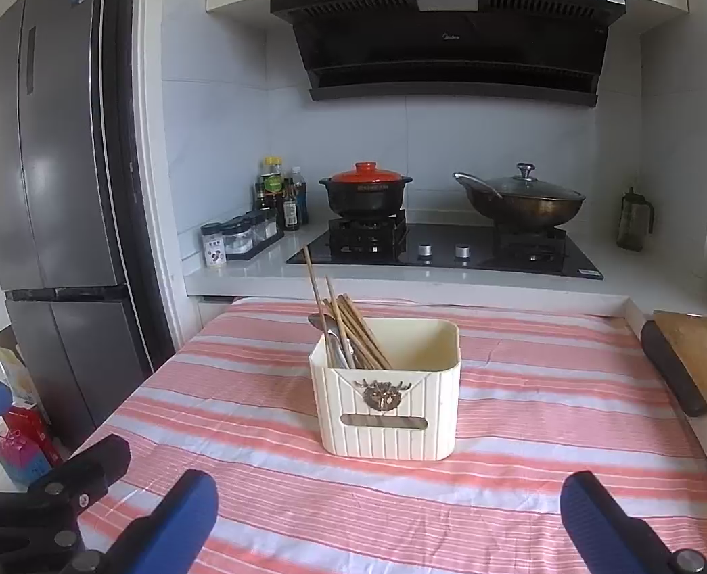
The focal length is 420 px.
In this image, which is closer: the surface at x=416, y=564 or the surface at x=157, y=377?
surface at x=416, y=564
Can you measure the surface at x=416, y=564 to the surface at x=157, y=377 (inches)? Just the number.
21.0
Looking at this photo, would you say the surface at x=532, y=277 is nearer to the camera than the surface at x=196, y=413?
no
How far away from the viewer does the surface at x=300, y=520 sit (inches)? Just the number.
14.8
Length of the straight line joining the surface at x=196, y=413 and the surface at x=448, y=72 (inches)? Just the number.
44.0
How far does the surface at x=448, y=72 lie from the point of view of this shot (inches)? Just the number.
43.6
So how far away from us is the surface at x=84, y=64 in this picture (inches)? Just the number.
31.3
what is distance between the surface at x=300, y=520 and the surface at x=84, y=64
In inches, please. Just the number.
44.6
